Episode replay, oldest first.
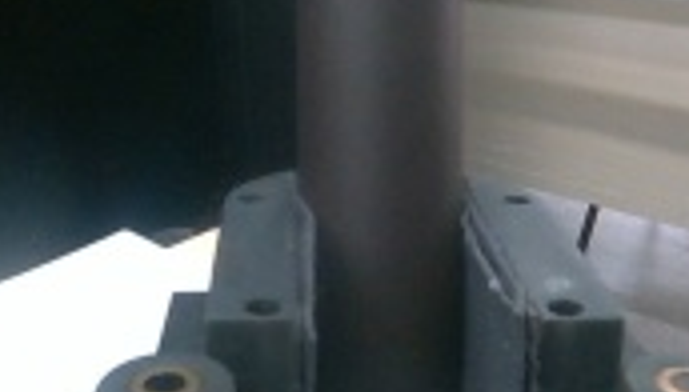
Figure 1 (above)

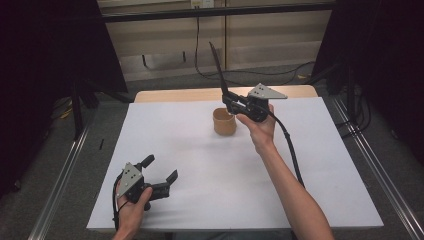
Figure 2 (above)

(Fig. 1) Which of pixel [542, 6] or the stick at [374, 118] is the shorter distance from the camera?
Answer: stick at [374, 118]
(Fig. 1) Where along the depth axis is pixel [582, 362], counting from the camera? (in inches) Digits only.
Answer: 3.0
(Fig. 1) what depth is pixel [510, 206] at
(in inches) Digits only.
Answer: 3.9
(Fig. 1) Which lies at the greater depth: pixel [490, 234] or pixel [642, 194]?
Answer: pixel [642, 194]
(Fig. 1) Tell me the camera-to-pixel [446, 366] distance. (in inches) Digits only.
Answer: 3.7
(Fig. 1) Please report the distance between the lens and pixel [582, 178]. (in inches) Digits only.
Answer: 62.3
